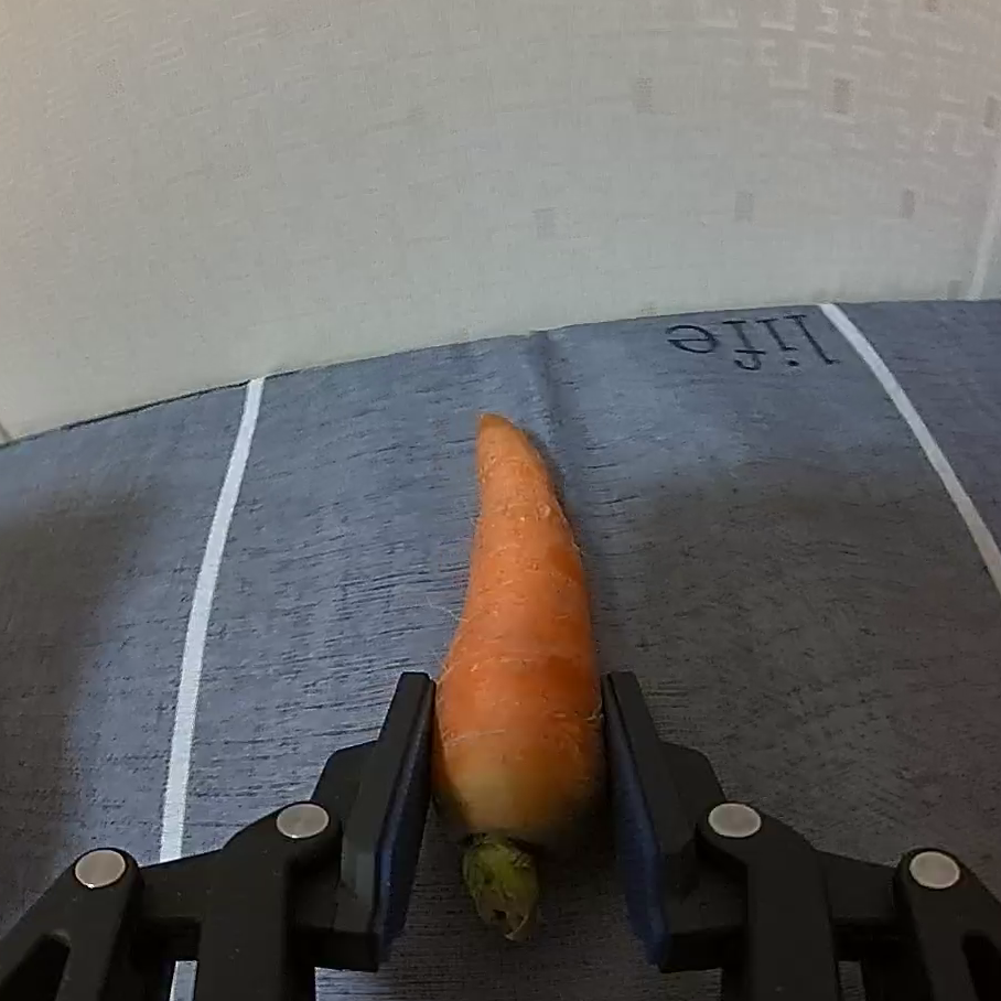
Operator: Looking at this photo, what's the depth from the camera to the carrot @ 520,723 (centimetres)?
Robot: about 10.0 centimetres
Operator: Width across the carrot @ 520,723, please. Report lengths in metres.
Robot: about 0.026 metres
